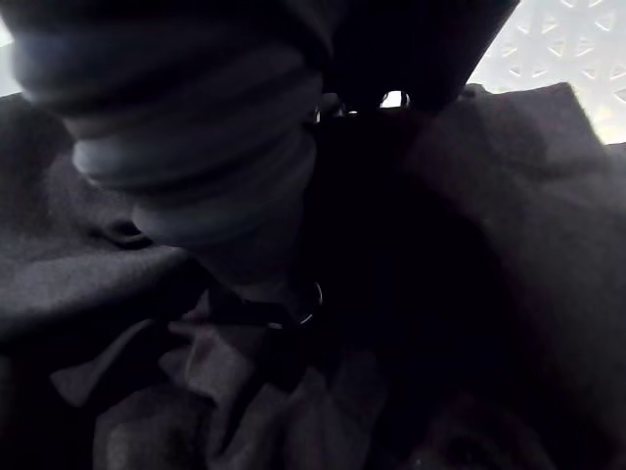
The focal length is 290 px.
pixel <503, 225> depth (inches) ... 3.6
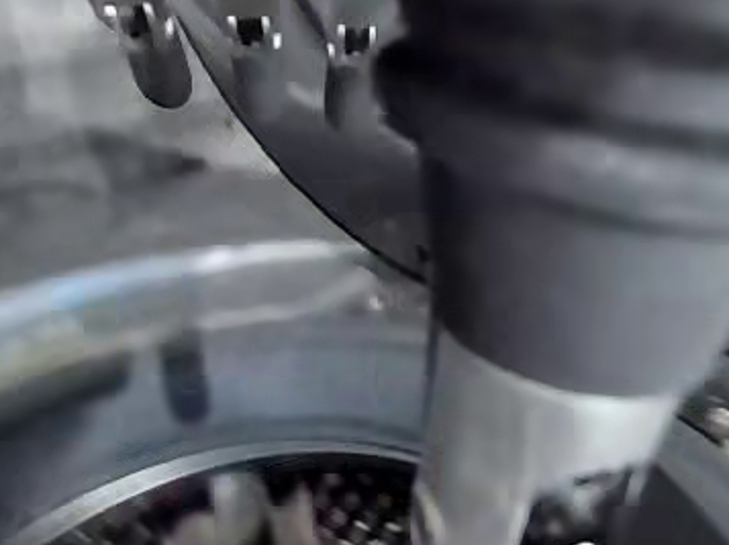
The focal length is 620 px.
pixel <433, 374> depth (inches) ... 3.1
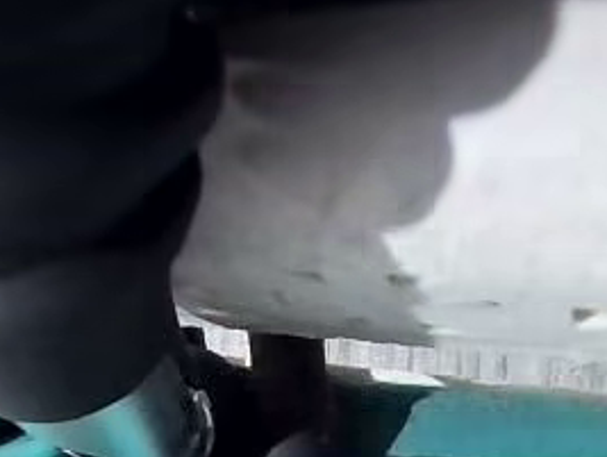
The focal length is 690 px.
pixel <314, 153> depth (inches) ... 2.5
